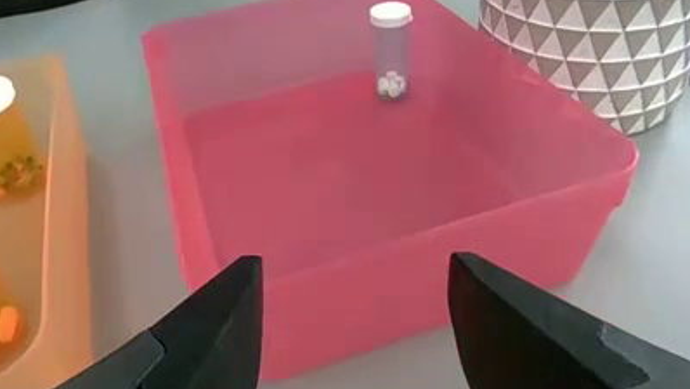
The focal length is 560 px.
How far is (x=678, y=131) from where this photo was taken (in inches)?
13.46

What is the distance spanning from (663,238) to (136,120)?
33.8cm

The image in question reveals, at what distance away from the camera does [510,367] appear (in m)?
0.08

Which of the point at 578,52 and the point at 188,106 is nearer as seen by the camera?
the point at 578,52

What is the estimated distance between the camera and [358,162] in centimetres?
34.3

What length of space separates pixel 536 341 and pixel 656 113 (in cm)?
31.3

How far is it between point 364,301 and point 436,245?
0.114 feet

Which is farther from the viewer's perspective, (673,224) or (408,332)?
(673,224)

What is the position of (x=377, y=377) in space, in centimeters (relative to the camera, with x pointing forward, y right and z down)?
(23.2, 1.3, 7.5)

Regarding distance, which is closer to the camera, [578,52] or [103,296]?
[103,296]

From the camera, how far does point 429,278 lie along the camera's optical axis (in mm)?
218

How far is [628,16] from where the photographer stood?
0.960 feet

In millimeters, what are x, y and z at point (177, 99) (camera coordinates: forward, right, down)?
(393, -119, -67)

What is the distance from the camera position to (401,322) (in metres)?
0.23

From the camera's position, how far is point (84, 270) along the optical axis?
0.910ft

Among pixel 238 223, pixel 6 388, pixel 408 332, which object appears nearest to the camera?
pixel 6 388

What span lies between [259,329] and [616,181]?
16.9 cm

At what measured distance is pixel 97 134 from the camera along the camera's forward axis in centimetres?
39.3

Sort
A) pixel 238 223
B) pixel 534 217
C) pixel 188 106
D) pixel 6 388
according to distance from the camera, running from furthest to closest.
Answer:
pixel 188 106
pixel 238 223
pixel 534 217
pixel 6 388

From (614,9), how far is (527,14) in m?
0.04

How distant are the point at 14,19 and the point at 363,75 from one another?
41.3cm

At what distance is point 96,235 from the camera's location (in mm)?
311

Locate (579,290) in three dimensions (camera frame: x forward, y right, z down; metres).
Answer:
(0.258, 0.105, 0.043)
